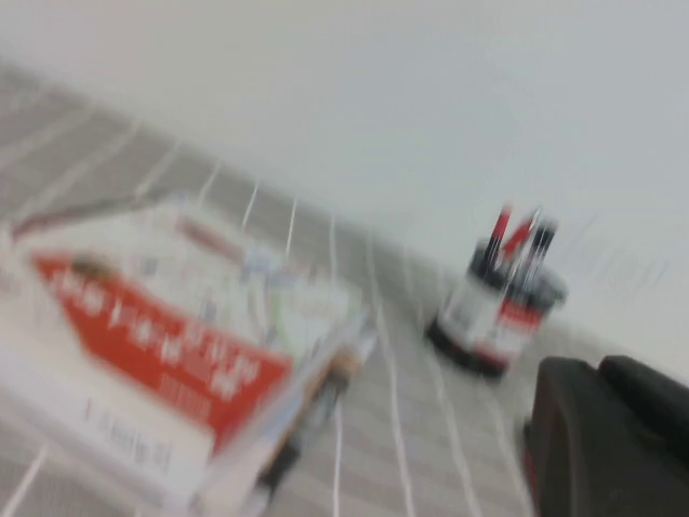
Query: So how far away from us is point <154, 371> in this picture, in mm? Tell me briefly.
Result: Point <154, 371> lies at roughly 327 mm from the camera.
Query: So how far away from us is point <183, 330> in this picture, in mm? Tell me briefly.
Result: Point <183, 330> lies at roughly 372 mm from the camera.
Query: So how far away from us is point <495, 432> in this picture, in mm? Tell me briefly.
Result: Point <495, 432> lies at roughly 512 mm from the camera.
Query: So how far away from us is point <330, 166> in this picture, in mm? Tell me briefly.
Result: Point <330, 166> lies at roughly 780 mm from the camera.
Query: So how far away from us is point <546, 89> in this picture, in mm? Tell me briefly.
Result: Point <546, 89> lies at roughly 733 mm from the camera.
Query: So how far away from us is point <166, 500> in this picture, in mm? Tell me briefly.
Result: Point <166, 500> lies at roughly 290 mm from the camera.
